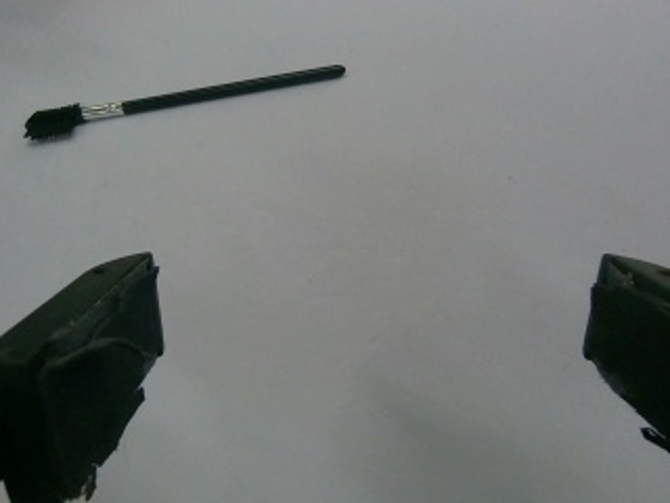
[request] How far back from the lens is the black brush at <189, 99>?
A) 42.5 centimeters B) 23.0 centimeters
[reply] B)
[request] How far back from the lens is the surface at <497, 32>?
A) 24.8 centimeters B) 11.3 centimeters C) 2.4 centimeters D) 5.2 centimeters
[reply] A)
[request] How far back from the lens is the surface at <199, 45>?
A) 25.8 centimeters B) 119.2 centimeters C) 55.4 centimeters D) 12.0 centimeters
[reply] A)
